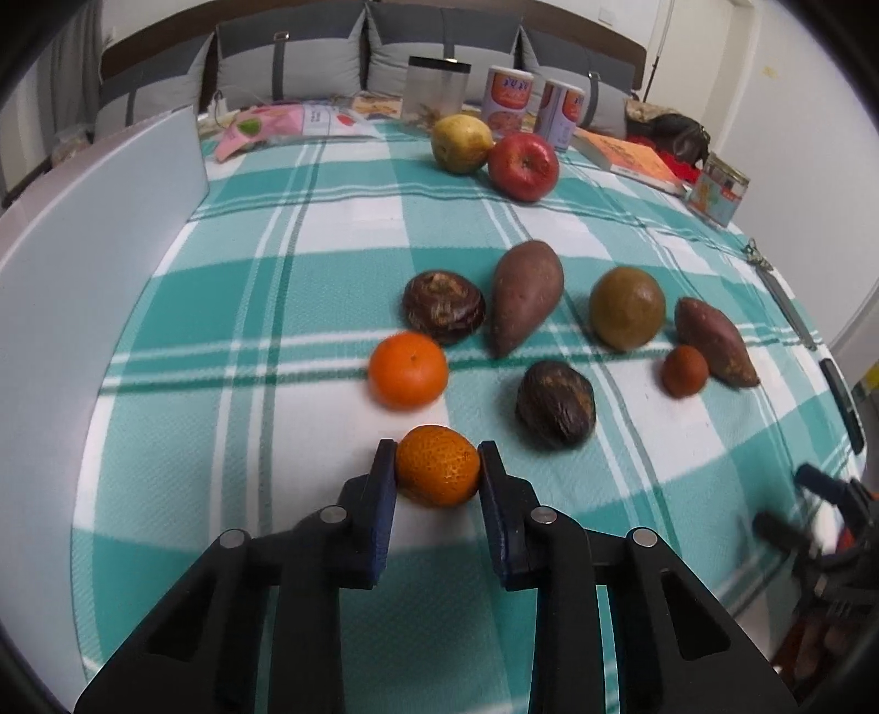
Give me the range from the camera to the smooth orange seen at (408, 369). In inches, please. Depth: 5.2 inches.
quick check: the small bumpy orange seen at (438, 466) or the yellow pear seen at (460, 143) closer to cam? Going with the small bumpy orange.
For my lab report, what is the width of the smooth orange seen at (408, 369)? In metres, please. About 0.033 metres.
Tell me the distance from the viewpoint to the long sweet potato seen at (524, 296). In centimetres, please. Estimated at 16.0 centimetres.
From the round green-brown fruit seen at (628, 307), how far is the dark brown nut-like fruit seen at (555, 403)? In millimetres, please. About 82 millimetres, straight-line.
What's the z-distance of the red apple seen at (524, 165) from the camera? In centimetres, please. The red apple seen at (524, 165) sits about 25.9 centimetres away.
